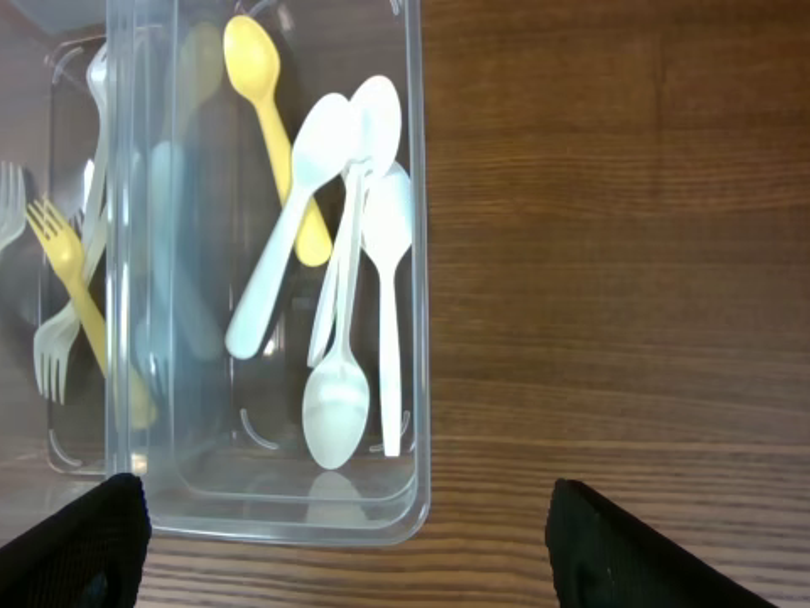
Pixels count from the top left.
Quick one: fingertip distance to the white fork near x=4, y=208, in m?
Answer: 0.378
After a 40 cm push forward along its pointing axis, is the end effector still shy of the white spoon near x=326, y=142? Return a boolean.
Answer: false
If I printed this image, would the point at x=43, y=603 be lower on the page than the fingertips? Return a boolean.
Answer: true
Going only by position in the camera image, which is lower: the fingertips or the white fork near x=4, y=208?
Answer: the fingertips
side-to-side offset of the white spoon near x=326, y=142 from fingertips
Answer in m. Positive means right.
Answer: -0.012
